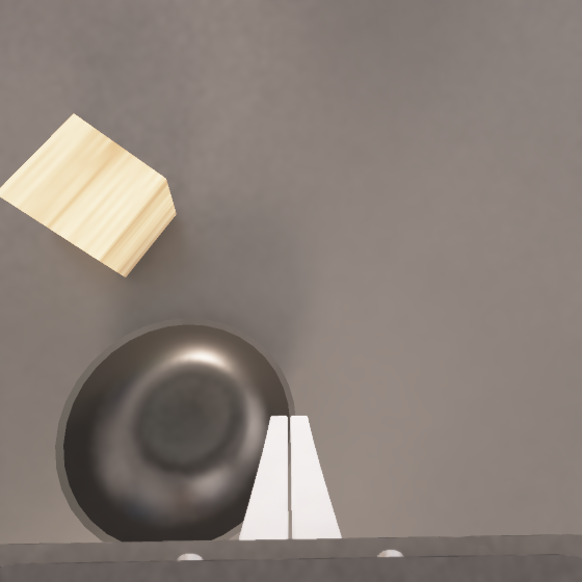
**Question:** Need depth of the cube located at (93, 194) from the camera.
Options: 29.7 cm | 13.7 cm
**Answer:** 13.7 cm

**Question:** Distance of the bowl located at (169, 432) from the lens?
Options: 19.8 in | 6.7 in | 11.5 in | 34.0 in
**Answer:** 6.7 in

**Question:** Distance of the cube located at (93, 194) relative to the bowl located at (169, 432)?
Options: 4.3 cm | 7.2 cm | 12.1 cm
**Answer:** 12.1 cm

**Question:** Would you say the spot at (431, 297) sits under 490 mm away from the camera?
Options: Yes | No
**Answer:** Yes

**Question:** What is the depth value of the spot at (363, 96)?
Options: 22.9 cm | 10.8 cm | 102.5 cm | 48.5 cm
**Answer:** 22.9 cm

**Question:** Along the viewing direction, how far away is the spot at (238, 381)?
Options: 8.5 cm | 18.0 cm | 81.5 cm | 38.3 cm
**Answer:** 18.0 cm

